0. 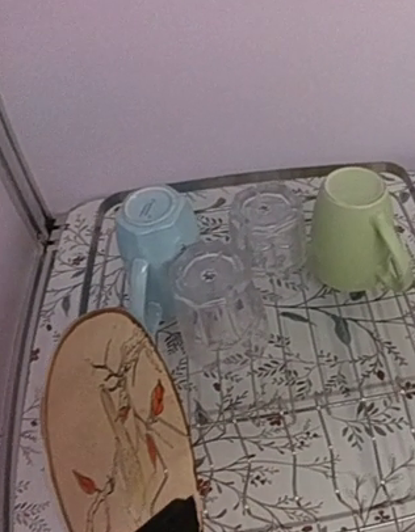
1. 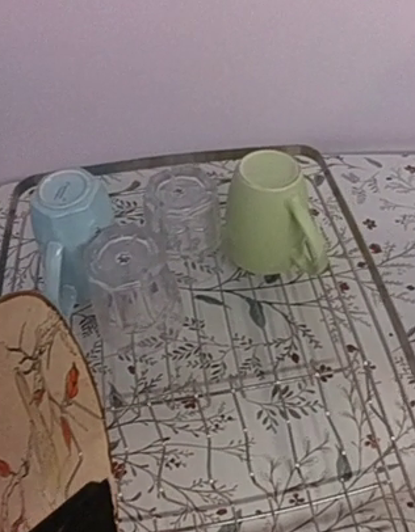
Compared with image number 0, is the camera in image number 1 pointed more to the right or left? right
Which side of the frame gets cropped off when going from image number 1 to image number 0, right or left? right
